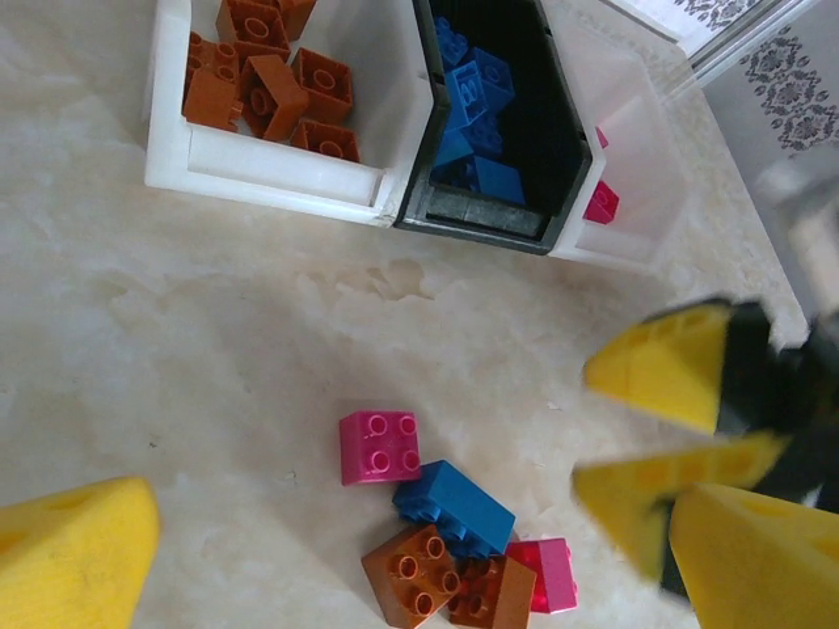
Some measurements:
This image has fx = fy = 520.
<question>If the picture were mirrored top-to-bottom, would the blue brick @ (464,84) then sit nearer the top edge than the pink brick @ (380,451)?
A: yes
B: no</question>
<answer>B: no</answer>
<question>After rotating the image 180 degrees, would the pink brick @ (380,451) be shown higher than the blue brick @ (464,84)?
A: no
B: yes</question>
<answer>B: yes</answer>
